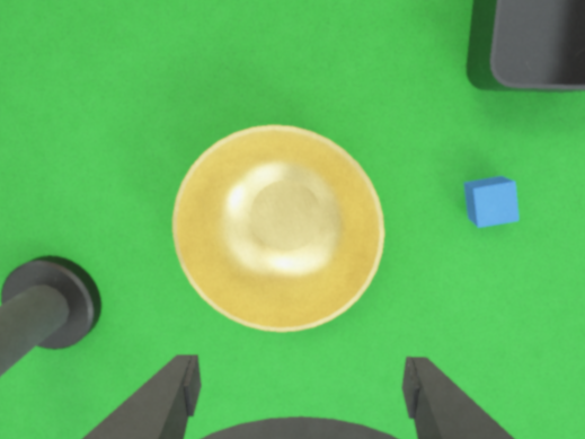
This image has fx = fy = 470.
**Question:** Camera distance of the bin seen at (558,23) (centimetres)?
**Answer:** Roughly 36.5cm.

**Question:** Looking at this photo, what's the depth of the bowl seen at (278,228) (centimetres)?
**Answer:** Estimated at 42.5cm.

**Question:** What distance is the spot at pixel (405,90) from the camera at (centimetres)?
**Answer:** I'd estimate 39.1cm.

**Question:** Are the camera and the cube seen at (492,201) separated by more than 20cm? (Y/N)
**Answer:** Y.

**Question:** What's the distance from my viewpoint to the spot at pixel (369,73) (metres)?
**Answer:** About 0.391m.

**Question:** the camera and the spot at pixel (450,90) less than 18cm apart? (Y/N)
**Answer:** N.

